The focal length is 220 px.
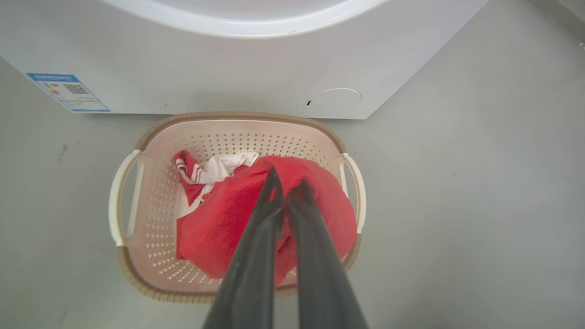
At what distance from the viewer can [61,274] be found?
362 mm

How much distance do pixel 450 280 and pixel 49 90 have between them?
0.839 meters

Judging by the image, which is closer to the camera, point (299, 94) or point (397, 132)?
point (299, 94)

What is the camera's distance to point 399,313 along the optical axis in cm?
42.9

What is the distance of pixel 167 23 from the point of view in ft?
0.864

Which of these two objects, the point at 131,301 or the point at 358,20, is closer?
the point at 358,20

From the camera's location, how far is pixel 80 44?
276 millimetres

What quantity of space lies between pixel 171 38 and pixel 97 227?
1.170 ft

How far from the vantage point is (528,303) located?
47.7cm

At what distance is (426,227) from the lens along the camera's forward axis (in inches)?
19.71

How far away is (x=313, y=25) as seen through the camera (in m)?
0.285

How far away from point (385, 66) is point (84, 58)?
1.445 feet

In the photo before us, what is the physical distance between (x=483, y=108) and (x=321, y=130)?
62.3 centimetres

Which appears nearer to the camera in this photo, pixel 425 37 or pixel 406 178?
pixel 425 37

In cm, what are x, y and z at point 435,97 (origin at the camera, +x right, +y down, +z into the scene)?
(42.0, -17.9, 64.6)

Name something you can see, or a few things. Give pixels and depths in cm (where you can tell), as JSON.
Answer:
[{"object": "red clothes", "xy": [219, 224]}, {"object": "basket", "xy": [156, 205], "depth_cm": 33.9}]

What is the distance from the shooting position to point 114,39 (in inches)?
10.86

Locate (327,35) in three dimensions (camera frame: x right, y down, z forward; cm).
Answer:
(4.8, -16.2, 29.5)
